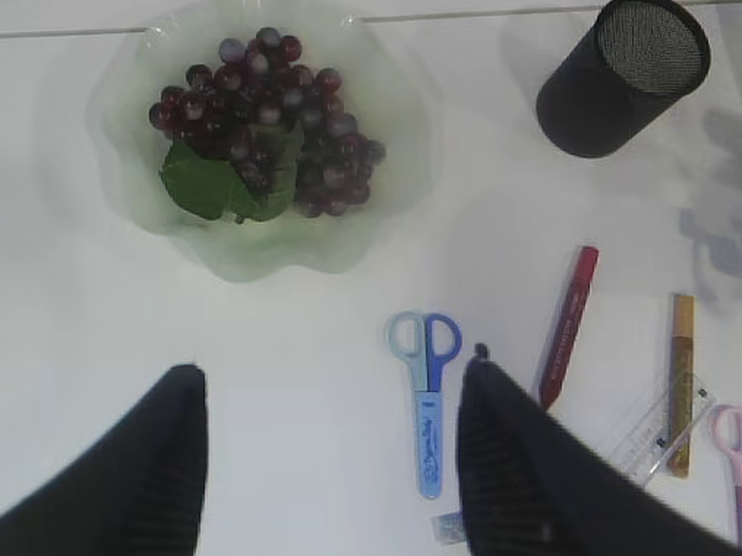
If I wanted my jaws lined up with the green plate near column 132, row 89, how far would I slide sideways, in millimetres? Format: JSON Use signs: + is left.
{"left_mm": 133}
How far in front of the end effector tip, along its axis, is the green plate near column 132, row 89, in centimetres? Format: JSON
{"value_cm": 38.8}
